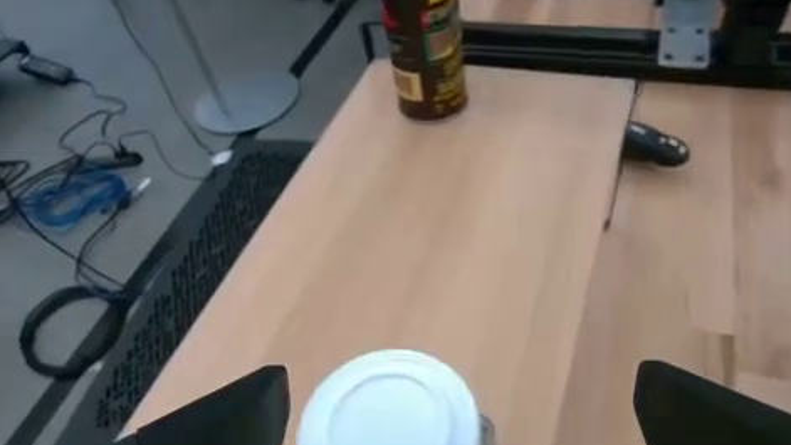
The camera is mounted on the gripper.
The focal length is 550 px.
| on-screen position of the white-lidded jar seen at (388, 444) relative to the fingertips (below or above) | below |
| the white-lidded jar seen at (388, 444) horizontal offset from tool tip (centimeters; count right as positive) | -1.8 |
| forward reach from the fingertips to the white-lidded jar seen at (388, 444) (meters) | 0.013 |
